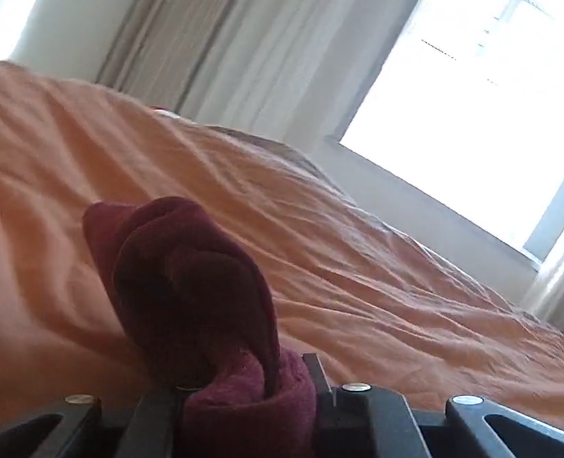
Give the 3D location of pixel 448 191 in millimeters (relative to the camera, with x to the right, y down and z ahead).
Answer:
(1113, -253, 3294)

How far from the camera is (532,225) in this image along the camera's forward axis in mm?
3203

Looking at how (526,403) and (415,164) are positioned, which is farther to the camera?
(415,164)

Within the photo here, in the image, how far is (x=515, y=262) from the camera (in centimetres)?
277.6

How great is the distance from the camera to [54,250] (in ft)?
1.041

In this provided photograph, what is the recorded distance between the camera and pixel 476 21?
3142 mm

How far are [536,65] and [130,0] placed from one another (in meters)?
2.662

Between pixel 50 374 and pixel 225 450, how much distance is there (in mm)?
162

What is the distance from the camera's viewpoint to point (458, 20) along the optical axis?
3.161 metres

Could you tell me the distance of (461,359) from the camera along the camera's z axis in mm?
530

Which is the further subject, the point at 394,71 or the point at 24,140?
the point at 394,71

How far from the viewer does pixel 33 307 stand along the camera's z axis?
0.258m

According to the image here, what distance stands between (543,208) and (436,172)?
0.796 meters

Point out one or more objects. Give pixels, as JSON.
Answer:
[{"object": "maroon garment", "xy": [200, 312]}]

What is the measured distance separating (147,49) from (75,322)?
8.892 ft

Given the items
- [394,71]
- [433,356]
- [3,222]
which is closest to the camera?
[3,222]

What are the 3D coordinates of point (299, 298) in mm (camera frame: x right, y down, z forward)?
(16, 66, 486)

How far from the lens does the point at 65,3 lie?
6.865 ft
